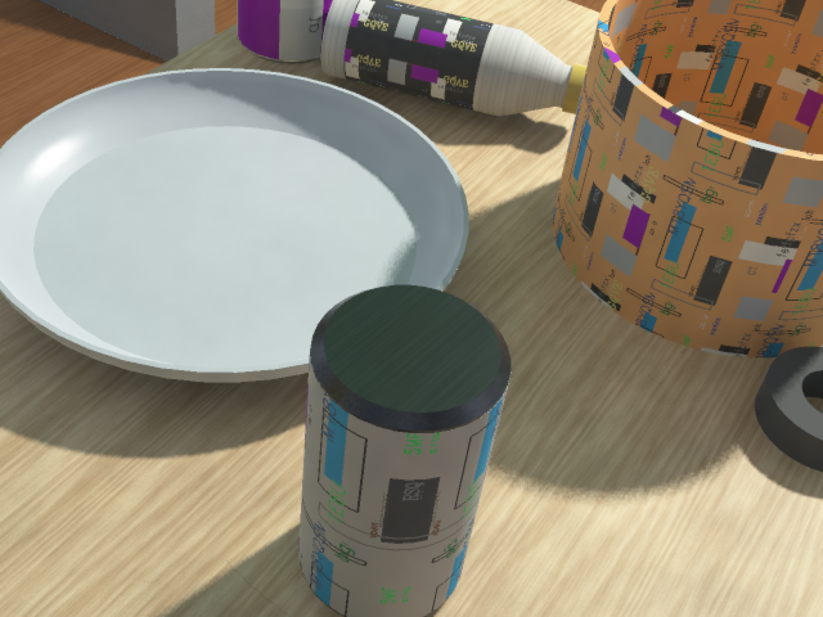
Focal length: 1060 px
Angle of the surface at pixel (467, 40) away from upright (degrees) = 60 deg
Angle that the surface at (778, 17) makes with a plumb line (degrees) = 0 deg
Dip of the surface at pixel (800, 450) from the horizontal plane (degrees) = 90 deg
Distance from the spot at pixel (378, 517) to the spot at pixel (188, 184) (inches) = 11.2 inches
